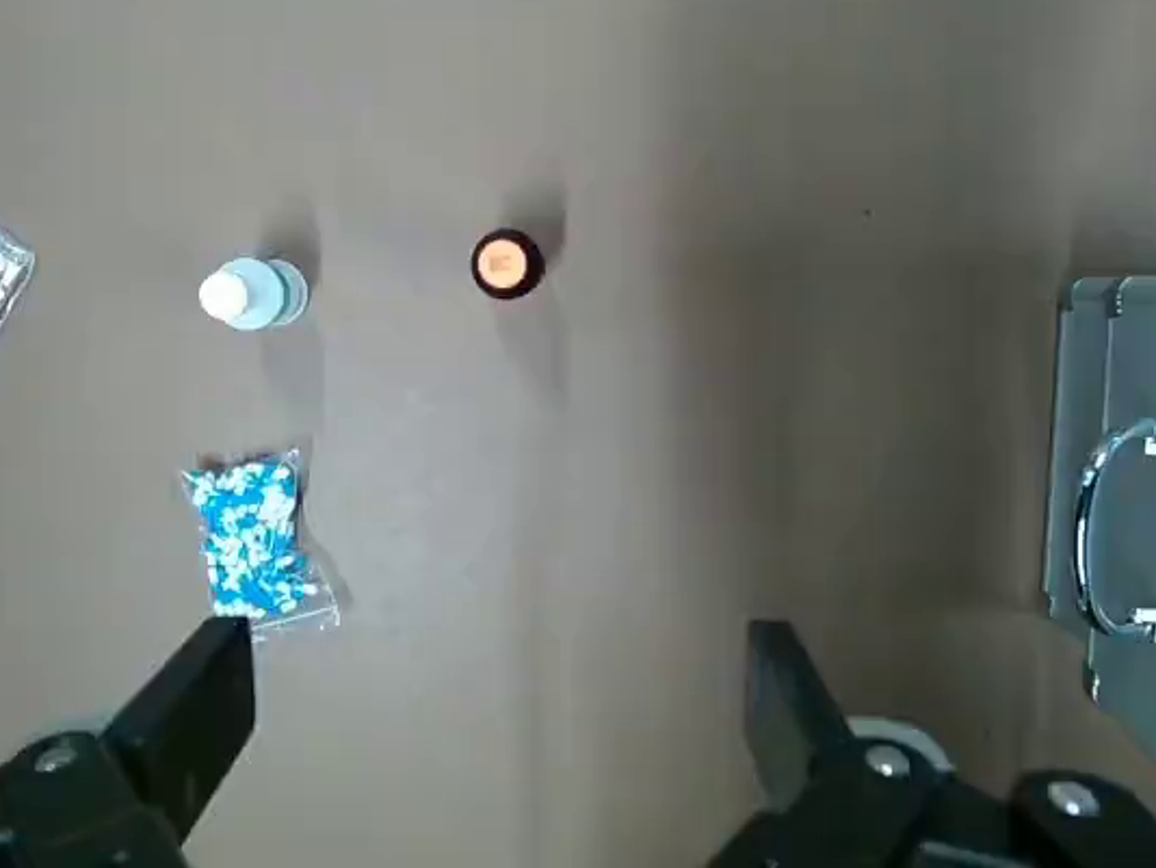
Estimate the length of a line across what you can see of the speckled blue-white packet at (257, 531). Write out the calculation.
Real size: about 12.6 cm
Opposite edges: (240, 464), (281, 625)
Size in pixels = sqrt((281 - 240)^2 + (625 - 464)^2) = 166 px
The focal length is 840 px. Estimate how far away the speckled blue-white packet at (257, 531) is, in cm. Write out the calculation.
Distance = focal length * real size / size in pixels = 840 * 12.6 / 166 = 63.8 cm
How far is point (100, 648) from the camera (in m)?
0.636
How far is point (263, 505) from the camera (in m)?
0.613
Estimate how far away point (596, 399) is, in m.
0.608
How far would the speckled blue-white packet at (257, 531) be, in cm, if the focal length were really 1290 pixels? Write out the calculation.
Distance = focal length * real size / size in pixels = 1290 * 12.6 / 166 = 97.9 cm
